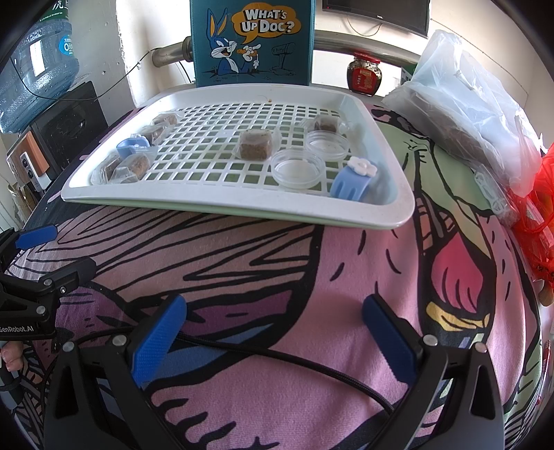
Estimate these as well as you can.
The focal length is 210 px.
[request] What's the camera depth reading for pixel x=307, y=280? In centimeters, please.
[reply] 12.2 cm
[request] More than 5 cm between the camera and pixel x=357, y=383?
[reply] Yes
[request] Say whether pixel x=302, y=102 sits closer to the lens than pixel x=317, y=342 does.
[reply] No
